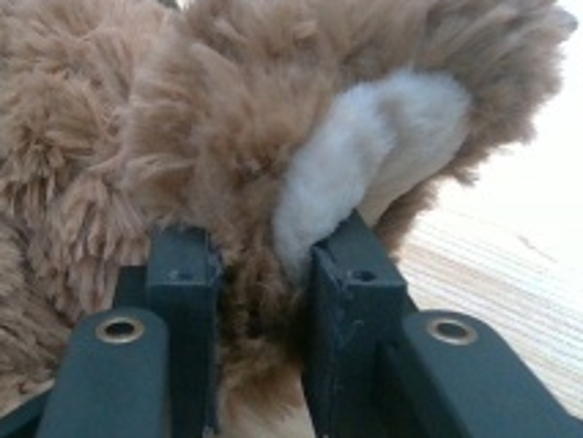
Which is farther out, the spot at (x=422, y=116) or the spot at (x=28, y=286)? The spot at (x=28, y=286)
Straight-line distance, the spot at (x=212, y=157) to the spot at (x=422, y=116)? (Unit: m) 0.031 m
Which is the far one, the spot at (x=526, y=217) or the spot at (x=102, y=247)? The spot at (x=526, y=217)
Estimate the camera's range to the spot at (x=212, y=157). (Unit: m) 0.084 m
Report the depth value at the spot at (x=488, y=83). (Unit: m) 0.092 m
